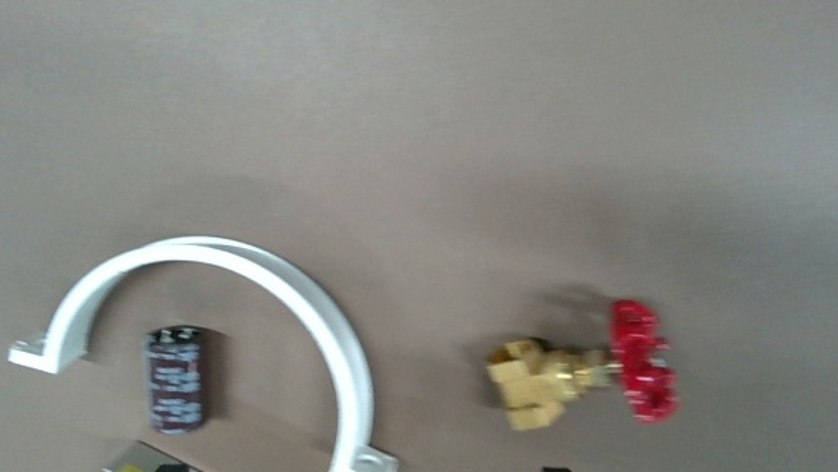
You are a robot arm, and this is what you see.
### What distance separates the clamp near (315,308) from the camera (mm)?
Measured from the camera, the clamp near (315,308) is 265 mm away.

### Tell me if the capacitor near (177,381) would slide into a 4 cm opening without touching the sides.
yes

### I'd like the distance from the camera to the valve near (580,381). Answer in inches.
The valve near (580,381) lies at roughly 9.9 in from the camera.

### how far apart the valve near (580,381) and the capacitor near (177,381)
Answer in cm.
From the valve near (580,381) to the capacitor near (177,381) it is 18.5 cm.

